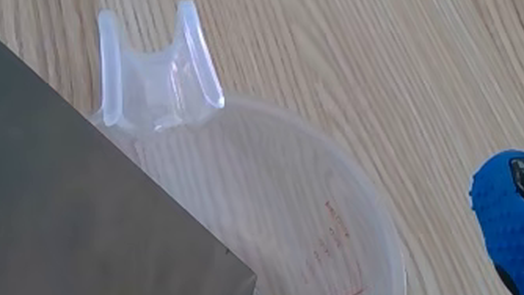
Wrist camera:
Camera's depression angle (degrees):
67
